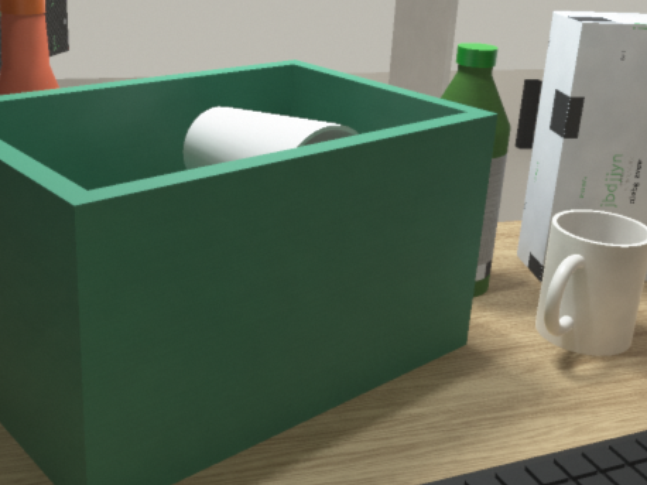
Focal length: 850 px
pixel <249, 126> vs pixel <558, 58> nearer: pixel <249, 126>
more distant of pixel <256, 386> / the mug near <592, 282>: the mug near <592, 282>
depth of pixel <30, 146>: 21.2 in
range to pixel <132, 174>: 23.6 in
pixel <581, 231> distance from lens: 25.7 in
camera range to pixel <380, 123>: 24.2 in
